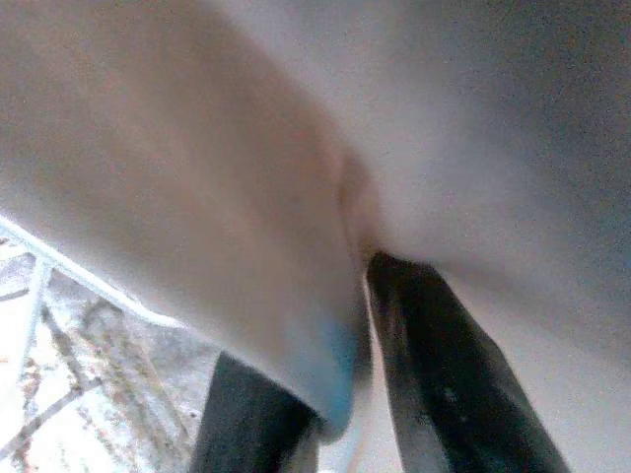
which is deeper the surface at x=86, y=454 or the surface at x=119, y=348 the surface at x=119, y=348
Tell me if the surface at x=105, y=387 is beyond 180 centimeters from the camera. no
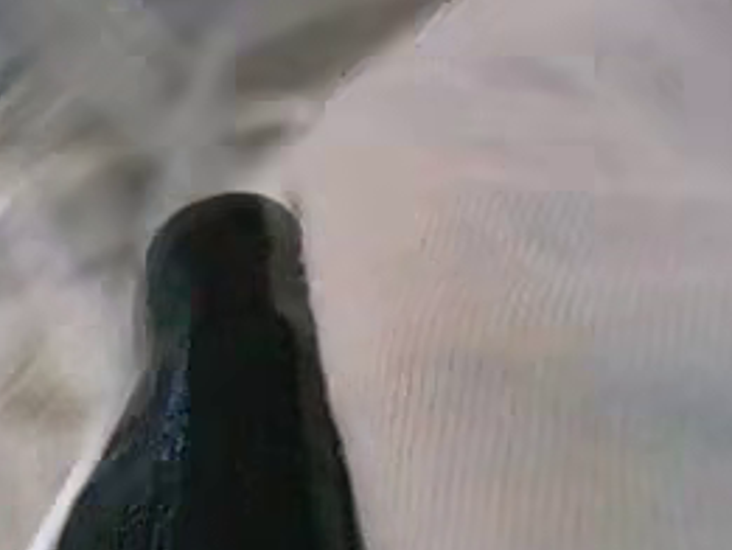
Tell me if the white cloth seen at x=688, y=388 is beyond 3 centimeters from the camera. yes
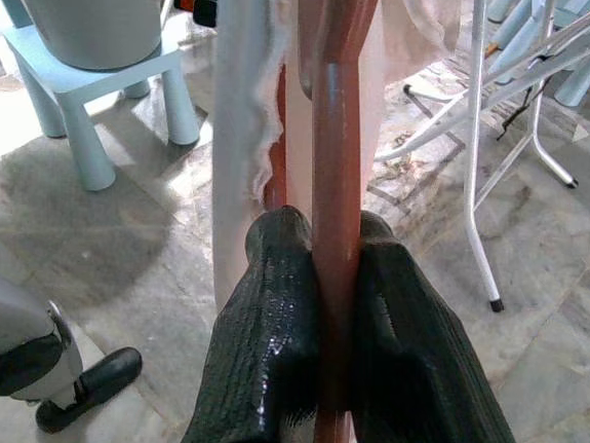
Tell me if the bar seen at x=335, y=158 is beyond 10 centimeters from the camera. no
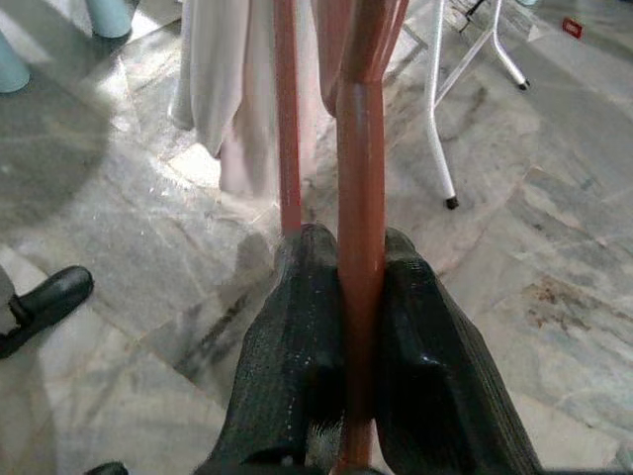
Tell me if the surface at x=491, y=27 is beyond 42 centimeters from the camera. yes
